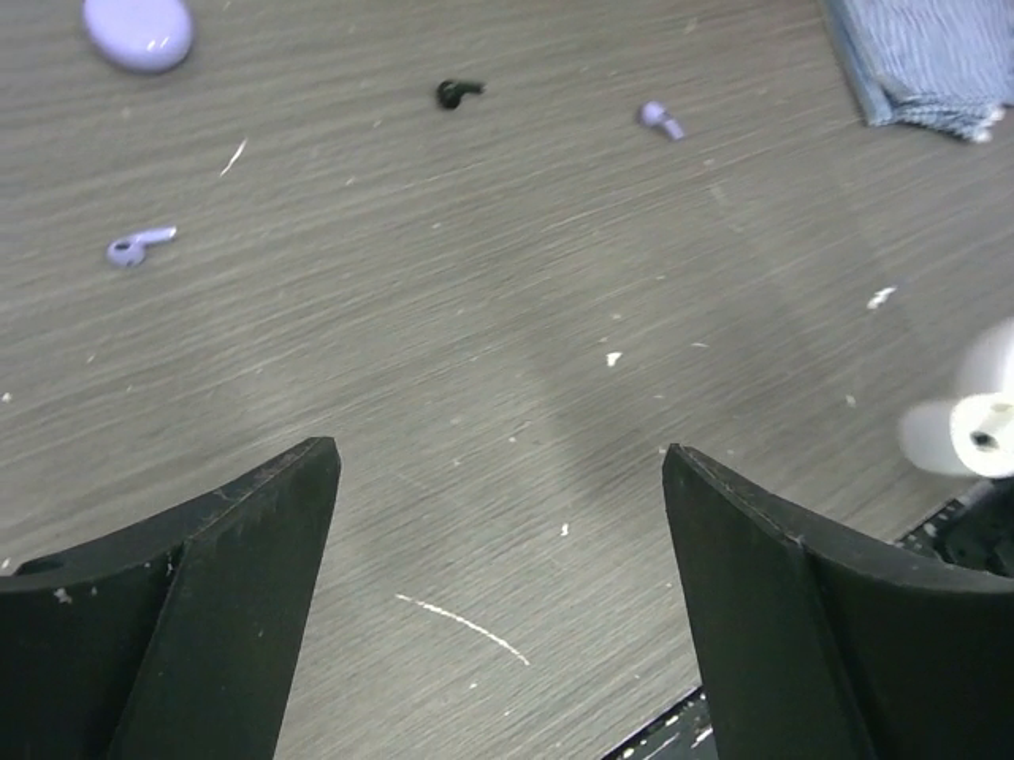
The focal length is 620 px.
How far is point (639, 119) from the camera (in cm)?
42.3
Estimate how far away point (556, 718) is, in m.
0.32
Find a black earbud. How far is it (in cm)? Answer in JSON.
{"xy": [452, 91], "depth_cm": 37.3}
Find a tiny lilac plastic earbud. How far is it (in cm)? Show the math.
Position in the image: (124, 252)
Edges: (109, 261), (176, 228)
Size in the image = sqrt((176 - 109)^2 + (261 - 228)^2) = 75 px
True size ≈ 3.4 cm
Distance from the camera = focal length * true size / size in the image = 620 * 3.4 / 75 = 28.1 cm
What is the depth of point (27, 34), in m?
0.31
